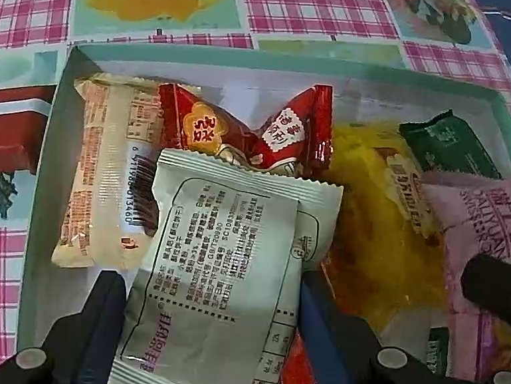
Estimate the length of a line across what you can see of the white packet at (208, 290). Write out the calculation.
Real size: about 4.9 cm
Edges: (136, 273), (297, 311)
Apparent size = sqrt((297 - 136)^2 + (311 - 273)^2) = 165 px
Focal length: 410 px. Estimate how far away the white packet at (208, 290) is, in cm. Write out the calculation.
Distance = focal length * real size / apparent size = 410 * 4.9 / 165 = 12.2 cm
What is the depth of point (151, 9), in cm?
26.4
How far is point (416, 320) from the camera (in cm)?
18.9
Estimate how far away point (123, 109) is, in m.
0.184
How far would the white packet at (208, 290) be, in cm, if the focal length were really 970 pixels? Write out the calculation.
Distance = focal length * real size / apparent size = 970 * 4.9 / 165 = 28.8 cm
